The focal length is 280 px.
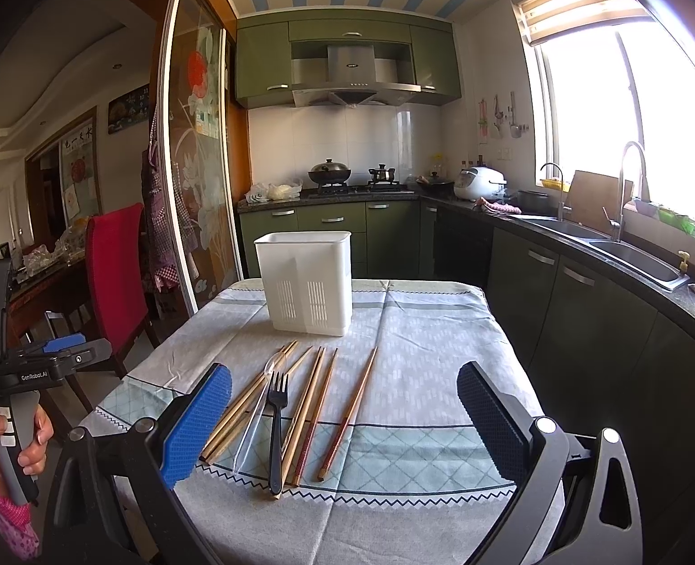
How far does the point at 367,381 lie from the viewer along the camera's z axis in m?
0.342

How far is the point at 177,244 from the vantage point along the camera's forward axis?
92.7cm

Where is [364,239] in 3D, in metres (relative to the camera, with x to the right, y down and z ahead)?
(0.122, -0.304, 1.959)

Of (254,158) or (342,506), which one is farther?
(254,158)

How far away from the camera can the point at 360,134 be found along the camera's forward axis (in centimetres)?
216.5

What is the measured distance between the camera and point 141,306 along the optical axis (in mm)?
1132

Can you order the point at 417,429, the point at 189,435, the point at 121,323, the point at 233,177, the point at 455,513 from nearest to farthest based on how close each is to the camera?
1. the point at 189,435
2. the point at 455,513
3. the point at 417,429
4. the point at 121,323
5. the point at 233,177

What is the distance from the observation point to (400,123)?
2160mm

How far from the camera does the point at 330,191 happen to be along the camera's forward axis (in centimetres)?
203.3

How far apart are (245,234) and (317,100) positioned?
1.247 meters

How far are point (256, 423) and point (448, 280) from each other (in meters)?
1.504

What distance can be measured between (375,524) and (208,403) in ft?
0.632

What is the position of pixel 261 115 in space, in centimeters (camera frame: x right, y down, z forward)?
(-72.9, -145.3, 199.8)

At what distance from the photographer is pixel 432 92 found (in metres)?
1.717

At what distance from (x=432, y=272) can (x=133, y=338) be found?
1833 mm

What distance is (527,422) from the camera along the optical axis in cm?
6.6

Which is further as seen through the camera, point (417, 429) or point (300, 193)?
point (300, 193)

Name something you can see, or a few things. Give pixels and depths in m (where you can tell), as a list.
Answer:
- black fork [276,426]: 0.269 m
- clear spoon [257,407]
- tablecloth [424,335]: 0.433 m
